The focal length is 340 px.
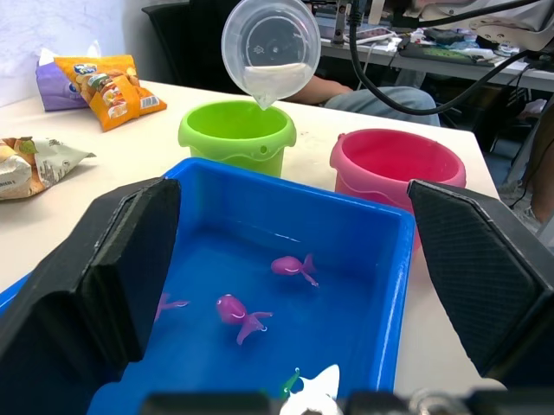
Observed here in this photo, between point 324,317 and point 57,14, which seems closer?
point 324,317

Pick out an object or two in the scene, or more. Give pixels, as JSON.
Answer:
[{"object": "lime bucket", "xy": [238, 135]}]

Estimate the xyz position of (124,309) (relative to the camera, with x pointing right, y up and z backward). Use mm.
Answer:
(-28, -19, -63)

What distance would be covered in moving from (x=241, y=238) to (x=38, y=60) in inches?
25.08

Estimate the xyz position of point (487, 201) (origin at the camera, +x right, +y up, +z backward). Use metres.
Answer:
(0.046, 0.001, -0.073)

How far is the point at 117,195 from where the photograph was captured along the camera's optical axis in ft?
0.243

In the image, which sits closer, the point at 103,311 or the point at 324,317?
the point at 103,311

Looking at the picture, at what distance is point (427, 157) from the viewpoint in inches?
14.34

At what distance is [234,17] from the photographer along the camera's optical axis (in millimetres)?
330

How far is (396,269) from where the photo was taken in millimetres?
218

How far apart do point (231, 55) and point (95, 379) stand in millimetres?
335

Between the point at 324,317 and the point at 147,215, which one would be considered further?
the point at 324,317

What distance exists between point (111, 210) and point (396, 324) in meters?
0.167

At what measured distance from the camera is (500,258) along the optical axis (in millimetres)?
62

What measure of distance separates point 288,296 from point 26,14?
753 mm

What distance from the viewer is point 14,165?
0.348 metres

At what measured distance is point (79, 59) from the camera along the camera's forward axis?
61.2 centimetres

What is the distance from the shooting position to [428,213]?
0.089 meters
